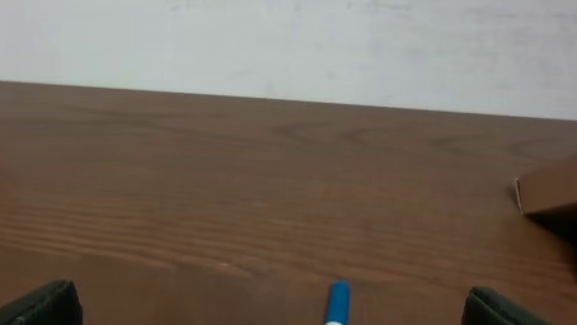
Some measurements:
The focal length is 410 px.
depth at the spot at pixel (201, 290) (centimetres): 31.2
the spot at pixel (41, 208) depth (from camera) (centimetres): 38.0
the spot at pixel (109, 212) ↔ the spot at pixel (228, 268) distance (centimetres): 13.5
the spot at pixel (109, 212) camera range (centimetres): 38.1
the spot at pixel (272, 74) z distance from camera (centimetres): 60.8
